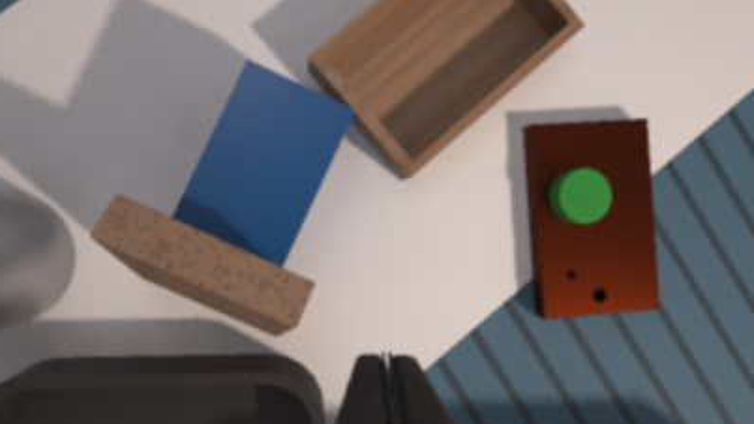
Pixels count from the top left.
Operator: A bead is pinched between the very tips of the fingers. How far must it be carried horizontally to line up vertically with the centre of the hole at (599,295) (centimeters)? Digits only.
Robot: 14.0
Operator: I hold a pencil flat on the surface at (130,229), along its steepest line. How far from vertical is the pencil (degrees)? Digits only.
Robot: 72
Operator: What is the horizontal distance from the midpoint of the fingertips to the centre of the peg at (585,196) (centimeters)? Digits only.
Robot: 13.2
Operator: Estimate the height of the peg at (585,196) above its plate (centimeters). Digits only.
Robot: 1.0
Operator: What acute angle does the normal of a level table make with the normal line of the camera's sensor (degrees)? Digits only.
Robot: 8
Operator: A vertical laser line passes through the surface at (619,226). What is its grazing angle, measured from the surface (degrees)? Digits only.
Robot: 90
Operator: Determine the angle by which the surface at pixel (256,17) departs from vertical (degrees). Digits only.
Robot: 90
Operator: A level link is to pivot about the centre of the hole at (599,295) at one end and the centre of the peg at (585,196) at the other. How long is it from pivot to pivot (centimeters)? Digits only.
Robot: 5.5
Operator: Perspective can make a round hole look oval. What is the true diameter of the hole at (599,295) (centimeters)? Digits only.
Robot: 0.8
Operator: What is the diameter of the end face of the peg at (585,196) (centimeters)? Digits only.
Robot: 2.8
